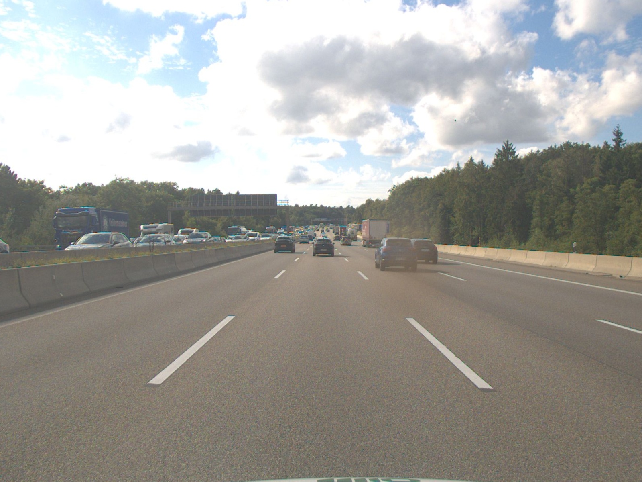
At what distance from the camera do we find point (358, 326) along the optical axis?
11494 millimetres

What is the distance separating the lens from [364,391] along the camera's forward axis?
6.60m

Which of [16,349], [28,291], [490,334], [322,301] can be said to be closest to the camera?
[16,349]

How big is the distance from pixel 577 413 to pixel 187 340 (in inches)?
229

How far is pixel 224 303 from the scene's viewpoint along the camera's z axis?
49.8ft

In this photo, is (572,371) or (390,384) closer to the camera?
(390,384)

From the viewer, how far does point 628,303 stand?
15.8 meters

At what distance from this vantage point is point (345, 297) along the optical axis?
1701cm

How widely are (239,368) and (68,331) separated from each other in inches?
168

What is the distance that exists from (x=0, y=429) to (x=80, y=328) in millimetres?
5829

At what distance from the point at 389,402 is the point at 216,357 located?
9.58 feet

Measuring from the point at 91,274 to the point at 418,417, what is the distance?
45.5 feet

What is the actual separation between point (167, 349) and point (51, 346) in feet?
5.36

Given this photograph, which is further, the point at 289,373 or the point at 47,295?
the point at 47,295

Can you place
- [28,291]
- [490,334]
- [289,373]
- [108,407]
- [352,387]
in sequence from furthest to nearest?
1. [28,291]
2. [490,334]
3. [289,373]
4. [352,387]
5. [108,407]

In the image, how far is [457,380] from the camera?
712cm

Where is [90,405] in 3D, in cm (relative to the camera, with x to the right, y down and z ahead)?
(-210, 143, 597)

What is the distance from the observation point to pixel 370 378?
7.18 meters

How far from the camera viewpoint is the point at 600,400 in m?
6.21

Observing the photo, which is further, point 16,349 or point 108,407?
point 16,349

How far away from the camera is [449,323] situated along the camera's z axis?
11829 mm

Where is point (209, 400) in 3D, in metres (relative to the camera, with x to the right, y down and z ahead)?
(-1.06, 1.44, 6.19)

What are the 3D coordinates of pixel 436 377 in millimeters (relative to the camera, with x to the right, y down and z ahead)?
(1291, 1447, 7194)
